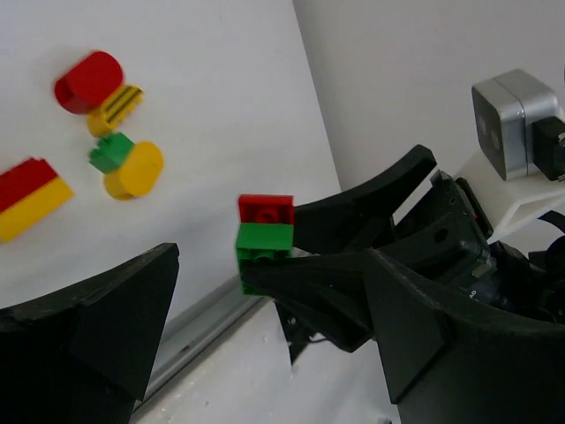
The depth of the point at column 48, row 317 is 7.1 cm.
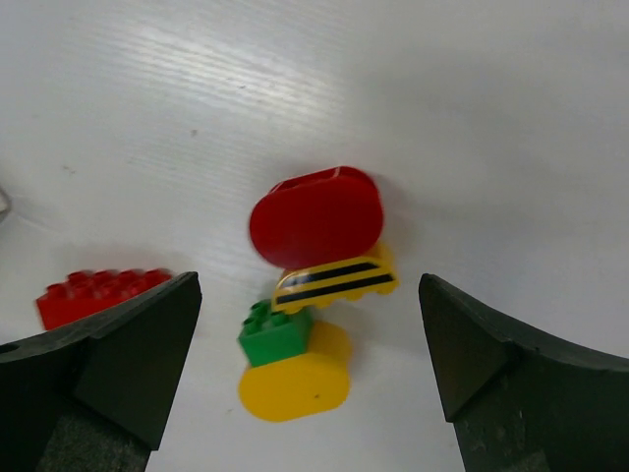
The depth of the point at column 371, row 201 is 17.0 cm.
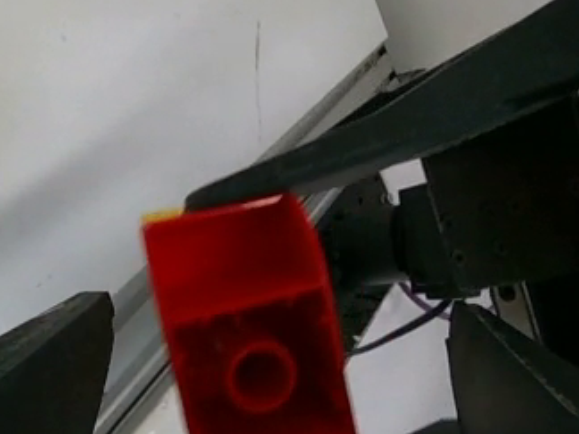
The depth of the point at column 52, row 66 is 39.3 cm.
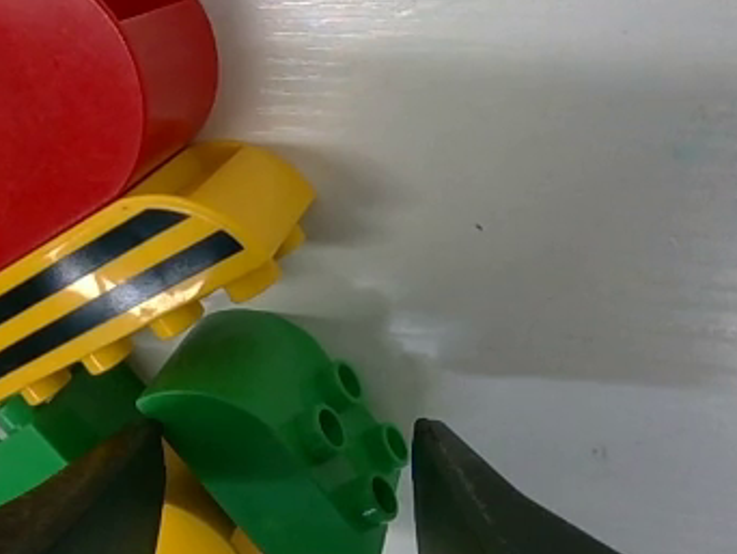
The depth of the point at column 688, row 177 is 14.0 cm.
